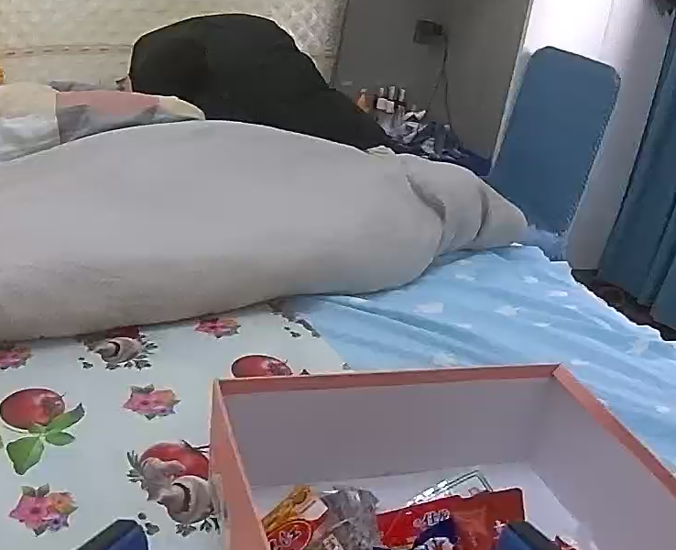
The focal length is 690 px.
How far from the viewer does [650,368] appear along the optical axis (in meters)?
0.93

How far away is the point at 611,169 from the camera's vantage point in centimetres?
243.7

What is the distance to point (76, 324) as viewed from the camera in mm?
735

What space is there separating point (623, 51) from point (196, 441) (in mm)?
2167

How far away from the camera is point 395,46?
91.11 inches

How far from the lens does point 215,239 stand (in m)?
0.86

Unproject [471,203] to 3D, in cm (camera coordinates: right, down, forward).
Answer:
(22.1, -12.3, 113.2)

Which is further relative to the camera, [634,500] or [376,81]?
[376,81]

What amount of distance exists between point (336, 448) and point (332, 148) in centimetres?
71.0

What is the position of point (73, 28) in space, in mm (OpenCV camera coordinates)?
(-758, -741, 1818)

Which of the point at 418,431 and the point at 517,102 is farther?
the point at 517,102

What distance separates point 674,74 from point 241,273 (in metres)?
2.12

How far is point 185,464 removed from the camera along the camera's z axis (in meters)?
0.60

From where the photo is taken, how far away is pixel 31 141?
105.0 centimetres

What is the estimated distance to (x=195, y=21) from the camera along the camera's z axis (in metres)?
1.40

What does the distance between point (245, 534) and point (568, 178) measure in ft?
5.66

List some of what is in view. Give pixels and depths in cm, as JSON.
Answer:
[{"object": "grey duvet", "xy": [5, 257], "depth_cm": 72.7}, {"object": "orange box", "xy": [390, 380], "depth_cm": 58.2}]

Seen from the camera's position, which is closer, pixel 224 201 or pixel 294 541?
pixel 294 541
